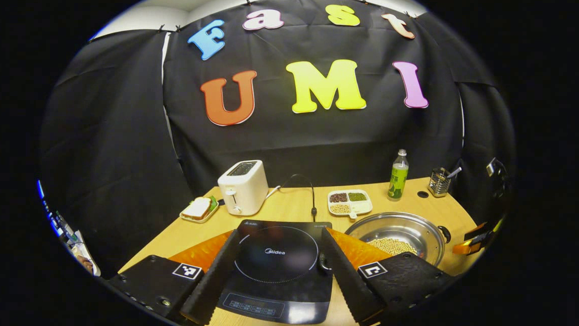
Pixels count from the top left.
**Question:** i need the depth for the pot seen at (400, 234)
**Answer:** Approximately 303 mm

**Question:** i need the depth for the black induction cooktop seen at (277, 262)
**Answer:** Approximately 280 mm

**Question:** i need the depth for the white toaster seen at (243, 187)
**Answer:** Approximately 483 mm

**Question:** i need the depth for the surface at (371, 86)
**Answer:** Approximately 603 mm

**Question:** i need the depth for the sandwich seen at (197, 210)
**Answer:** Approximately 501 mm

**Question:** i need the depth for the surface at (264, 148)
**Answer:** Approximately 756 mm

